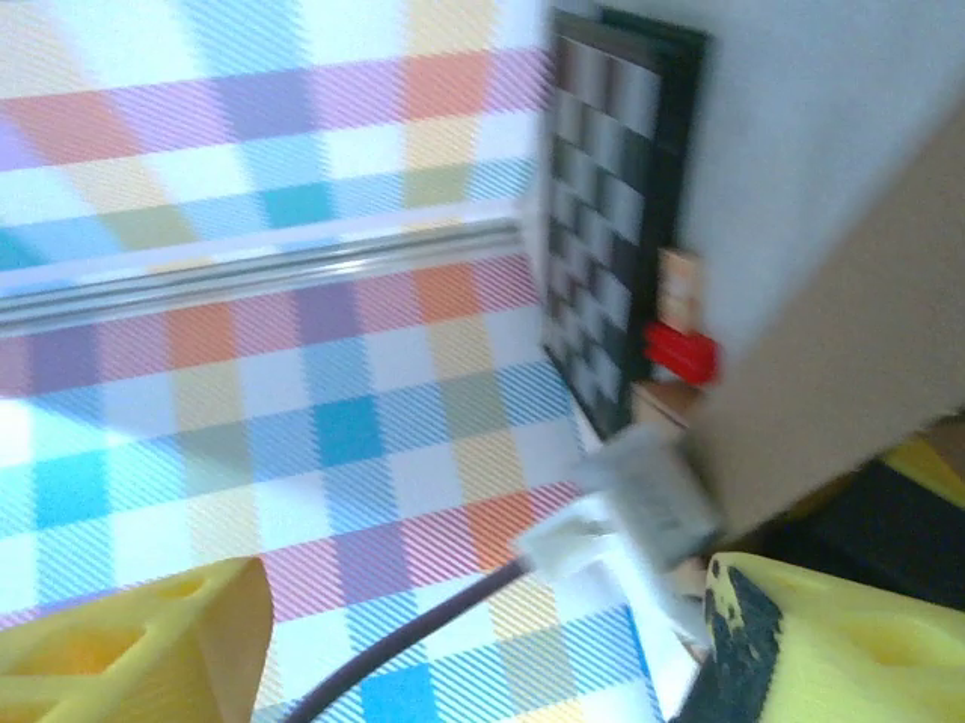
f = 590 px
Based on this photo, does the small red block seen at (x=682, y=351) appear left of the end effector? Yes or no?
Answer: no
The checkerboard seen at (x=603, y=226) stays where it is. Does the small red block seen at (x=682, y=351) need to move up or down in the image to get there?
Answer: up
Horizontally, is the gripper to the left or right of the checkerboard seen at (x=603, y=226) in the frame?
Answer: left
